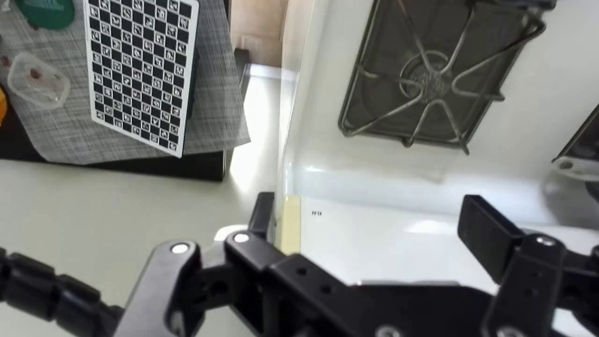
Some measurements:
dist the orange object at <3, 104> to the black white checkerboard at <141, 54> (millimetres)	322
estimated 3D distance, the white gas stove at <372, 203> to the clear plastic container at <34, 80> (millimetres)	690
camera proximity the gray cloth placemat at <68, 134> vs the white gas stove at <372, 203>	white gas stove
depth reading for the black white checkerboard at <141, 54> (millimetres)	615
